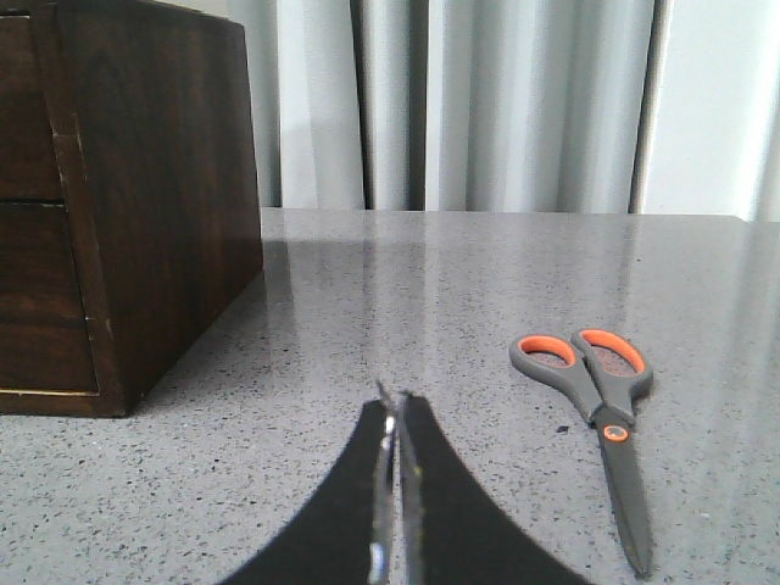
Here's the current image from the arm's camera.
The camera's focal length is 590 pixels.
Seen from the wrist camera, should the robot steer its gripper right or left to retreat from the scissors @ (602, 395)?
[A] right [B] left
[B]
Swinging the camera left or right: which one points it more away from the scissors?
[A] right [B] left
[B]
